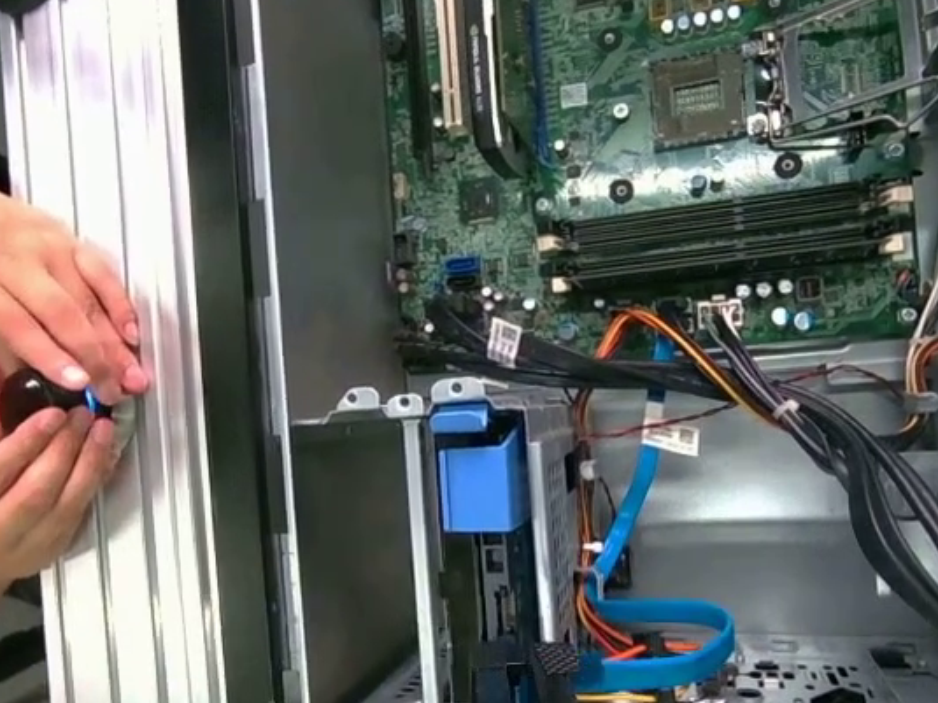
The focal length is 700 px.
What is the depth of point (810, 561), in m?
0.332
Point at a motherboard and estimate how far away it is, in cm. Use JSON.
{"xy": [602, 148], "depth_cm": 34.2}
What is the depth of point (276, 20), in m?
0.243
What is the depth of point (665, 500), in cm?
35.3
